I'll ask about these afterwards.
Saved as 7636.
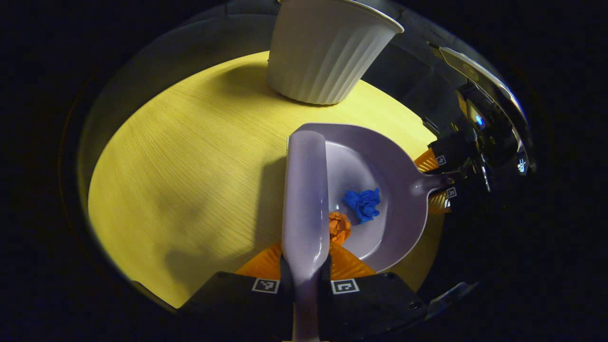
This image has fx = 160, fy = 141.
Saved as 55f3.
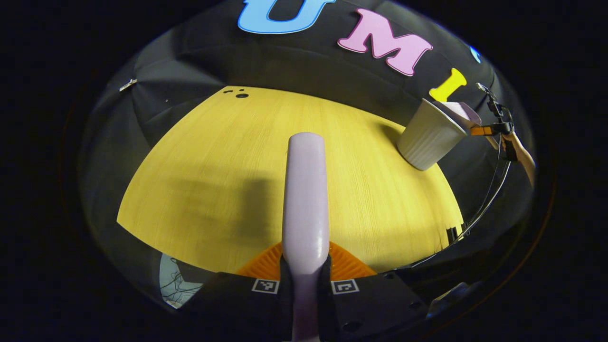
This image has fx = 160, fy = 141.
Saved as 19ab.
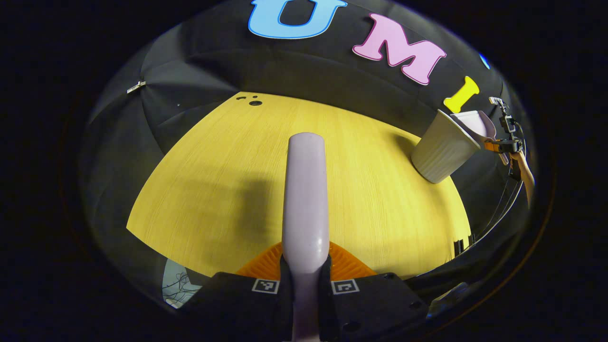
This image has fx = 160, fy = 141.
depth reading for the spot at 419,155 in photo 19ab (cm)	43.5
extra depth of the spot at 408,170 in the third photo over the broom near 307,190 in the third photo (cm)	31.3
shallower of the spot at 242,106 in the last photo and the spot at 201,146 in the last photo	spot at 201,146 in the last photo
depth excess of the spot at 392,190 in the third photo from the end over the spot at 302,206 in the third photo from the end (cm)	8.4
